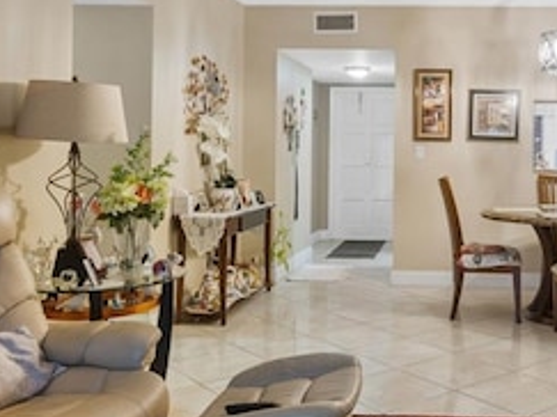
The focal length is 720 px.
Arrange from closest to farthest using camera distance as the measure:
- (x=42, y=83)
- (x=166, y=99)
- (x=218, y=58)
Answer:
(x=42, y=83) → (x=166, y=99) → (x=218, y=58)

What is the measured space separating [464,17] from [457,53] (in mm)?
330

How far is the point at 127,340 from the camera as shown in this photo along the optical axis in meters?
2.77

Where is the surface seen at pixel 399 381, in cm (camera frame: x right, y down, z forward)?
(64, 88, 375)

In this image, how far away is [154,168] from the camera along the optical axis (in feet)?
15.3

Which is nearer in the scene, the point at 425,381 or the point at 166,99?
the point at 425,381

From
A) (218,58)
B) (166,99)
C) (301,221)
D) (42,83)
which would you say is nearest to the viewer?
(42,83)

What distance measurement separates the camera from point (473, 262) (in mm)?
4934

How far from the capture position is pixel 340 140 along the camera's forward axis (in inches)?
369

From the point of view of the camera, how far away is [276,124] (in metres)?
6.60

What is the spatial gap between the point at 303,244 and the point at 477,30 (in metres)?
3.08

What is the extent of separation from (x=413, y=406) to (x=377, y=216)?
19.9 ft

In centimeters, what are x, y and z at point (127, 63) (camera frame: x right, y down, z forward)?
(-95, -97, 500)

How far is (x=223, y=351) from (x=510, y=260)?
77.9 inches

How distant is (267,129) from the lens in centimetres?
657

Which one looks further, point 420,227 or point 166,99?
point 420,227

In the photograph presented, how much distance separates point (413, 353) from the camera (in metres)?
4.21

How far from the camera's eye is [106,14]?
5.06 meters

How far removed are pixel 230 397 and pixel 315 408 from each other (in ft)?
1.46

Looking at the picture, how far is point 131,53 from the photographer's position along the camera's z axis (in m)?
4.97

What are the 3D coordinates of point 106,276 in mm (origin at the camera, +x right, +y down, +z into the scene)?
(-752, 298, 3623)

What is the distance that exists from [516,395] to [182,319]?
2563 millimetres
